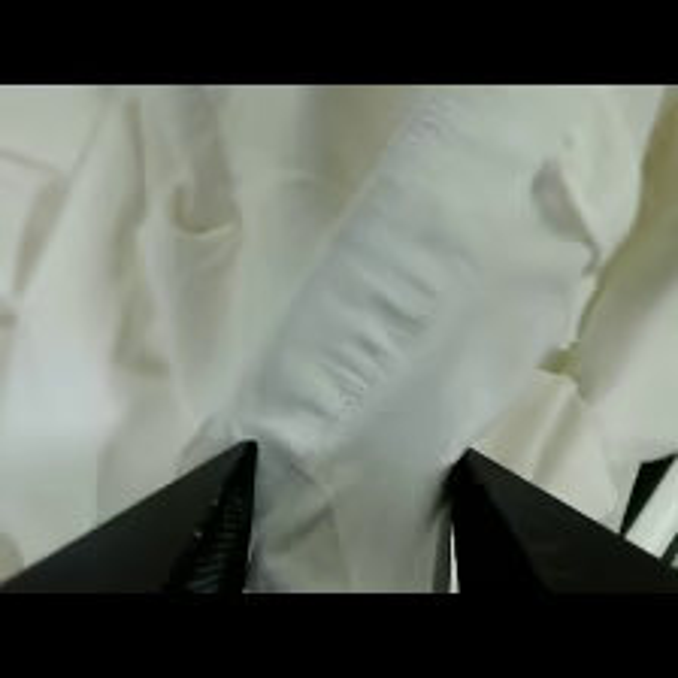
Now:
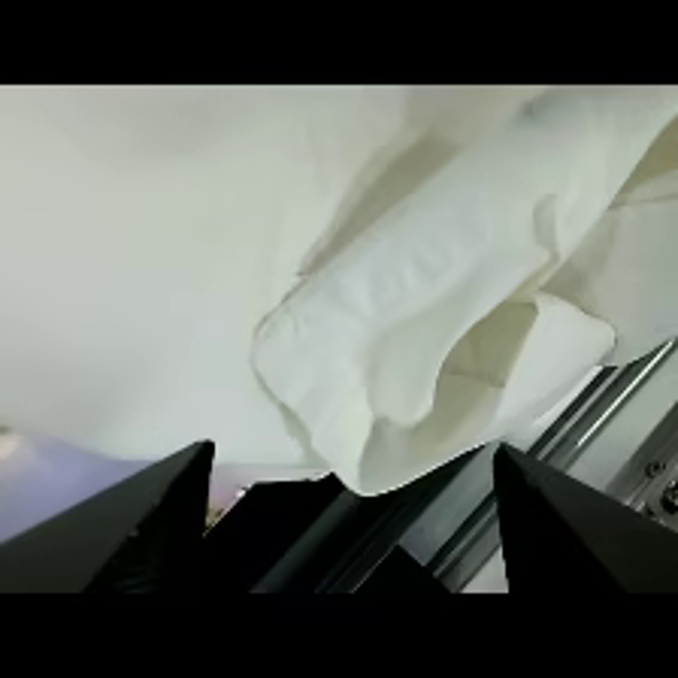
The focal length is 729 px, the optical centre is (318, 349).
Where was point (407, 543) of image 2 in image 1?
out of view
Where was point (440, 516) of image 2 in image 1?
out of view
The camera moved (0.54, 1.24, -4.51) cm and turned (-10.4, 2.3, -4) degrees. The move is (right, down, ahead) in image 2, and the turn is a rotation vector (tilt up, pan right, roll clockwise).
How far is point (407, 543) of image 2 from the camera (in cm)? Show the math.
Same point in image 1: out of view, so can't triangulate
Estimated depth: about 37.9 cm
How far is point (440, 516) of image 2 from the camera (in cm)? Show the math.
Same point in image 1: out of view, so can't triangulate
Estimated depth: about 38.5 cm
